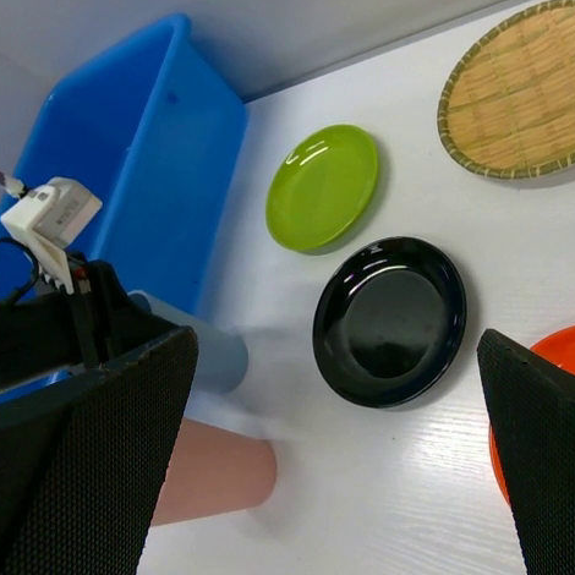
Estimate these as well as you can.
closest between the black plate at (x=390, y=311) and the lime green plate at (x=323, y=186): the black plate
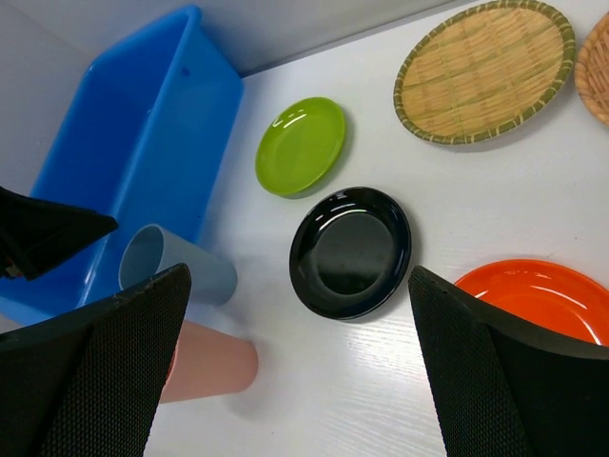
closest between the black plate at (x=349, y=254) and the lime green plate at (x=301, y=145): the black plate
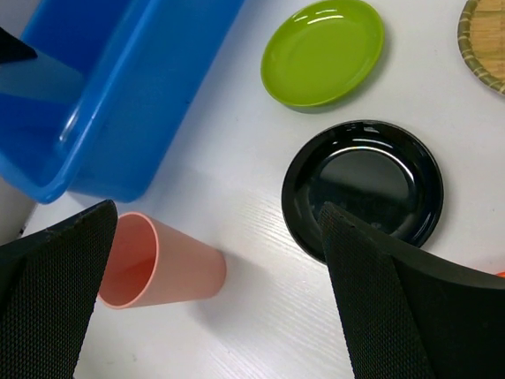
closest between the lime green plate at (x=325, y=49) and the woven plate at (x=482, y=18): the woven plate
